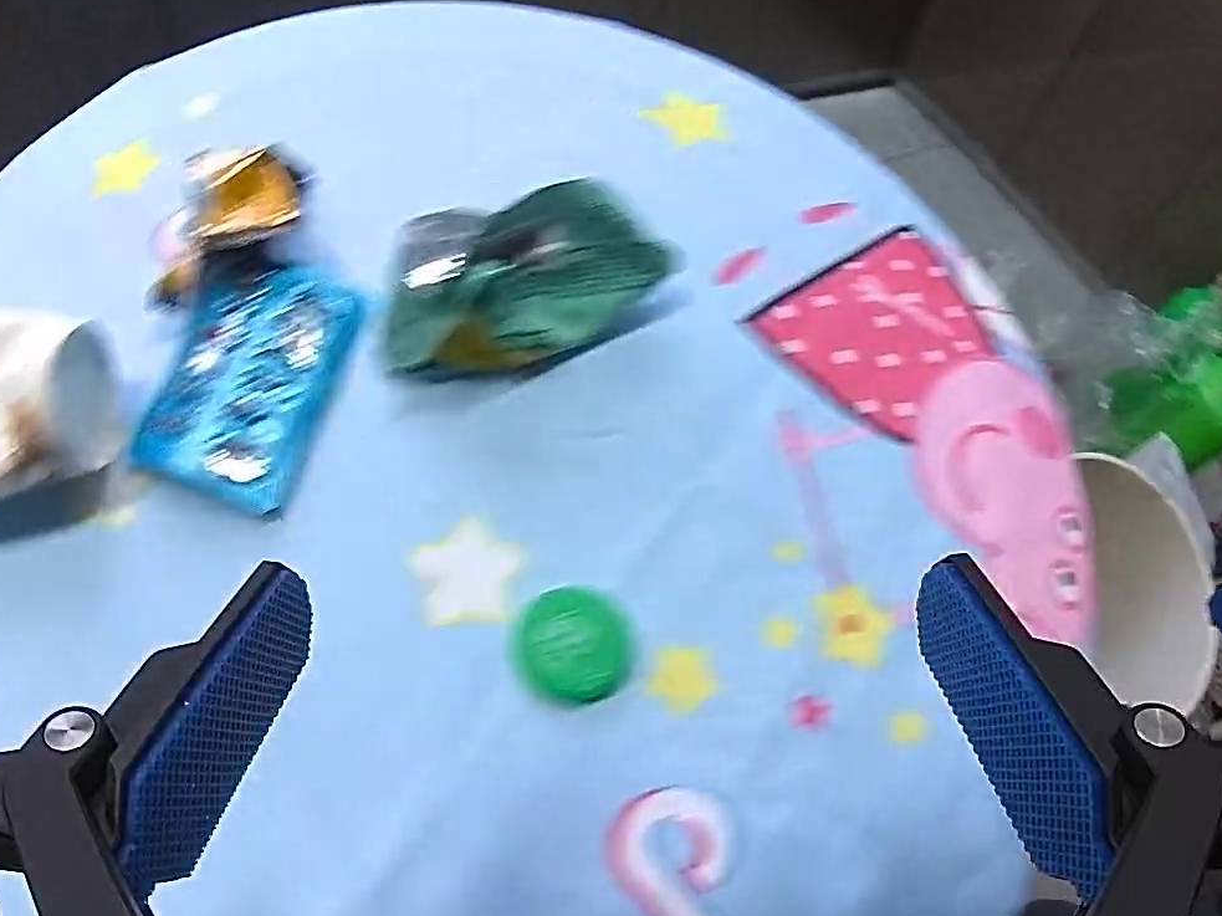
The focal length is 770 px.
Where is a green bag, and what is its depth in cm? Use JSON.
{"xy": [511, 287], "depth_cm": 27.2}
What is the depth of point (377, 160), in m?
0.339
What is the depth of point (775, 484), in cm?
28.1
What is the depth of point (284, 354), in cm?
26.1
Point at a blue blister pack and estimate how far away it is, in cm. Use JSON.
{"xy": [228, 428], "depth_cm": 24.1}
